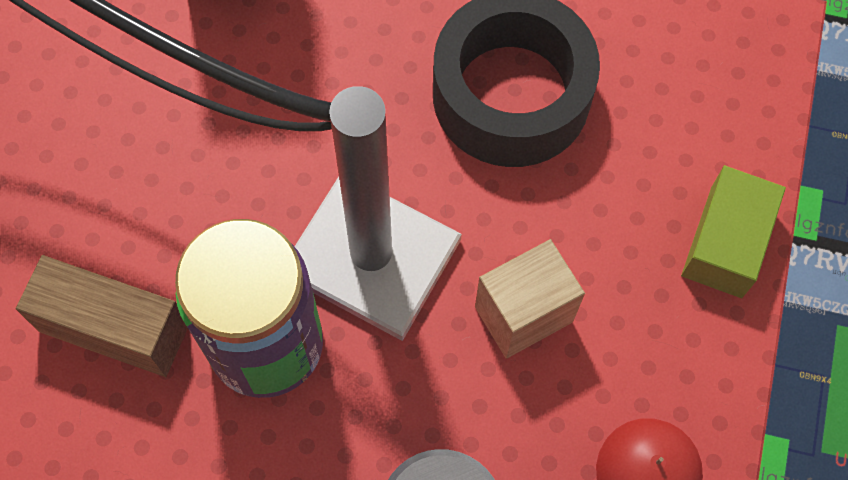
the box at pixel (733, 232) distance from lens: 787 millimeters
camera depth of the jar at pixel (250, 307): 665 millimeters
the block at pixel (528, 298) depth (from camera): 745 millimeters
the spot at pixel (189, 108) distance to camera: 857 millimeters
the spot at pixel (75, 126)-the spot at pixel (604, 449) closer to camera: The spot at pixel (604, 449)
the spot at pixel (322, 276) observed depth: 799 millimeters
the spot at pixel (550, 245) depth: 757 millimeters
